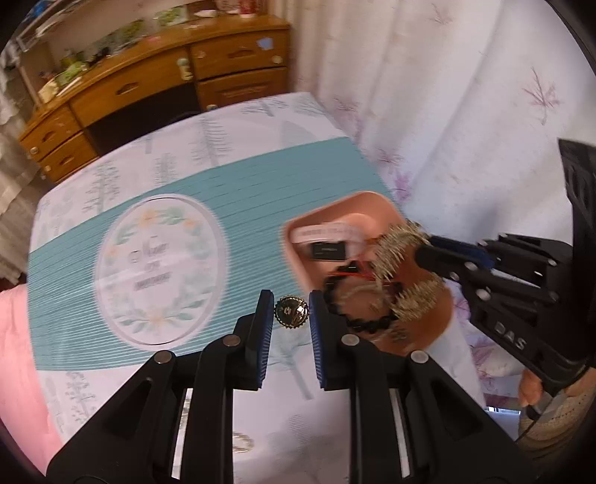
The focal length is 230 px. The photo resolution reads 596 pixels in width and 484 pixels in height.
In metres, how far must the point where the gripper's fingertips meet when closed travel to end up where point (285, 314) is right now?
0.013

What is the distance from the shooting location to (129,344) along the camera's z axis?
198mm

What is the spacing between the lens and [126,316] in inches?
8.35

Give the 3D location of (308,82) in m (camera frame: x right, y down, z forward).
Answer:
(0.054, -0.493, 0.622)

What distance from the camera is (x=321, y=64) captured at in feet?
1.617

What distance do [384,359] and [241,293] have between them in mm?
188

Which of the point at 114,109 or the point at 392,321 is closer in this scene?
the point at 392,321

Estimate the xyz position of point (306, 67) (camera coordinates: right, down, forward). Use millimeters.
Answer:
(46, -546, 600)

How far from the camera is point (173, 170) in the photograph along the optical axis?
12.07 inches

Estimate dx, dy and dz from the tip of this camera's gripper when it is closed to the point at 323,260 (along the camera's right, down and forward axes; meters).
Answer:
(0.035, -0.007, 0.120)

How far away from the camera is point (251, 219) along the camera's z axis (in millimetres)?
276

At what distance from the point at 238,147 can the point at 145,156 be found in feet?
0.553

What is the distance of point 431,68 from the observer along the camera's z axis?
25.7cm

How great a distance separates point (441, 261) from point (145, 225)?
0.328 m

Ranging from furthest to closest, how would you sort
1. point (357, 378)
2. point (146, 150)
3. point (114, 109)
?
point (114, 109) → point (146, 150) → point (357, 378)

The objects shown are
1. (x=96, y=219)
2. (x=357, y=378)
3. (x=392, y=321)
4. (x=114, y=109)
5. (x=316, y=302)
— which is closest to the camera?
(x=357, y=378)

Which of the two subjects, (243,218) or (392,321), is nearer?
(392,321)

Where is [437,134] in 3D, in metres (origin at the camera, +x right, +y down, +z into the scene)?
(0.243, -0.167, 0.299)

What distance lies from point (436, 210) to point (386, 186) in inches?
4.99

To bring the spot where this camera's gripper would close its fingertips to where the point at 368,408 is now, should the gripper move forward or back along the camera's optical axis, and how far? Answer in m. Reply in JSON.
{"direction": "back", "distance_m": 0.082}

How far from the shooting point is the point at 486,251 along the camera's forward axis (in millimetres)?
116

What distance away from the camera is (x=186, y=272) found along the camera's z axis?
243 millimetres

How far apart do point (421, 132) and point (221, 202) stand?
1.283 ft

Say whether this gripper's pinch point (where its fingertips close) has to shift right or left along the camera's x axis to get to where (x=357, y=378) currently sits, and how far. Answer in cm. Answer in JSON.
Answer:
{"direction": "right", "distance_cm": 2.1}

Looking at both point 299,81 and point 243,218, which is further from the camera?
point 299,81

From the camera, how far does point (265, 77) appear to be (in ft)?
2.359

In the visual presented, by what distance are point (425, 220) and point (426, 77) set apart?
0.269 m
